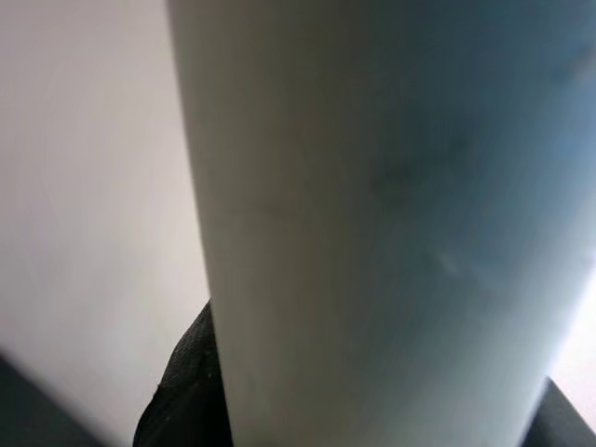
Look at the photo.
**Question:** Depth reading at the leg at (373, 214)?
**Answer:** 1.8 inches

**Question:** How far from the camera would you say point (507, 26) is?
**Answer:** 1.7 inches

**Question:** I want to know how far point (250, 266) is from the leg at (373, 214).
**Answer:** 0.8 inches

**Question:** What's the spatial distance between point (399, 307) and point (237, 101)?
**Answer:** 2.0 inches

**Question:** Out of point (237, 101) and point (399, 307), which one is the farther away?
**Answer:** Point (237, 101)

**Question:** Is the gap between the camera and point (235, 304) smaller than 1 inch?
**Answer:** No

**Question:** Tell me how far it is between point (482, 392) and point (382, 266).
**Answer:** 0.9 inches

